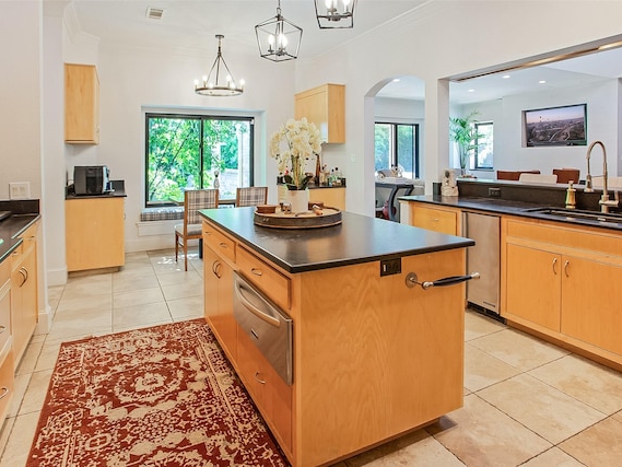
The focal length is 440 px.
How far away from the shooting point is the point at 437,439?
6.60 ft

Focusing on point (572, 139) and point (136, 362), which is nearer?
point (136, 362)

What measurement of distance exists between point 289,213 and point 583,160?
836 cm

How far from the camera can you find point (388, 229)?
2384mm

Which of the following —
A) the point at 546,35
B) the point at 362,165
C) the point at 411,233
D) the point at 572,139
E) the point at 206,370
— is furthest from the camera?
the point at 572,139

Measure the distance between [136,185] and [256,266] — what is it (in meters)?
4.99

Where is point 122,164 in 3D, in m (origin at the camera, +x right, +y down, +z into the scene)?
(-2.70, -0.99, 6.27)

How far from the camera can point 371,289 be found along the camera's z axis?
1786 millimetres

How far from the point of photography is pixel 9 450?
1950 millimetres

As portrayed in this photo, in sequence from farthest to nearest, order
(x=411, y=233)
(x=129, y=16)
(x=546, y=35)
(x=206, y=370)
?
(x=129, y=16)
(x=546, y=35)
(x=206, y=370)
(x=411, y=233)

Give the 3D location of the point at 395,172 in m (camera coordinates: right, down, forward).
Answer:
(1.85, -1.35, 9.59)

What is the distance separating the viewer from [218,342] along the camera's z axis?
312cm

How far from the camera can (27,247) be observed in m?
2.90

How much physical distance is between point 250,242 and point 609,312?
7.14 feet

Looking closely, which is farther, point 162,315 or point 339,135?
point 339,135

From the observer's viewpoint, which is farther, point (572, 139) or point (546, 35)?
point (572, 139)

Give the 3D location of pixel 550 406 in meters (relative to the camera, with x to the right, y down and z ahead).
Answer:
(1.26, 0.91, 2.29)

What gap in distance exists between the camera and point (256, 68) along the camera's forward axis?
22.9ft

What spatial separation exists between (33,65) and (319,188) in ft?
12.5

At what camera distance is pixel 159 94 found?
641cm

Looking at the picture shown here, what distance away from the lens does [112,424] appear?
2.15 meters

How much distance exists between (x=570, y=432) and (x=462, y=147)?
10.4 metres

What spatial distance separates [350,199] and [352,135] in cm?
93
